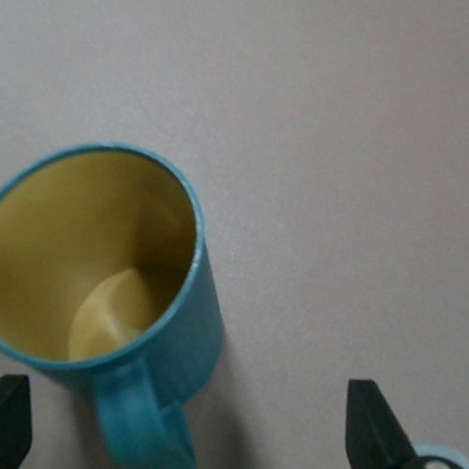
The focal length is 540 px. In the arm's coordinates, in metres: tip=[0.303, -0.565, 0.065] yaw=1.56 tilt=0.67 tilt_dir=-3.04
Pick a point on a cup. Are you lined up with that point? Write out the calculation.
Cup: pixel (88, 279)
Going straight down, the gripper lands at: (216, 449)
Gap right in the image ≈ -0.061 m
Gap up in the image ≈ 0.075 m
Image right, in the arm's axes = (cos(yaw), sin(yaw)) = (cos(1.56), sin(1.56)) = (0.011, 1.000)
Image up, in the arm's axes = (-sin(yaw), cos(yaw)) = (-1.000, 0.011)
Move = gap right · image right + gap up · image up = -0.061 · (0.011, 1.000) + 0.075 · (-1.000, 0.011) = (-0.076, -0.060) m
Target = tip + move = (0.303, -0.565) + (-0.076, -0.060) = (0.227, -0.625) m
Length of the move = √((-0.076)² + (-0.060)²) = 0.097 m
Lined up (within 0.02 m)? 0.097 ≥ 0.02, so no
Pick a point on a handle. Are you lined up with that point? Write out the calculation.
Handle: pixel (146, 435)
Going straight down, the gripper lands at: (216, 449)
Gap right in the image ≈ -0.011 m
Gap up in the image ≈ -0.009 m, ignoring height (the point only appears above the landing spot because of the viewpoint)
Image right, in the arm's axes = (cos(yaw), sin(yaw)) = (cos(1.56), sin(1.56)) = (0.011, 1.000)
Image up, in the arm's axes = (-sin(yaw), cos(yaw)) = (-1.000, 0.011)
Move = gap right · image right + gap up · image up = -0.011 · (0.011, 1.000) + (-0.009) · (-1.000, 0.011) = (0.009, -0.011) m
Target = tip + move = (0.303, -0.565) + (0.009, -0.011) = (0.312, -0.576) m
Length of the move = √(0.009² + (-0.011)²) = 0.014 m
Lined up (within 0.02 m)? 0.014 < 0.02, so yes
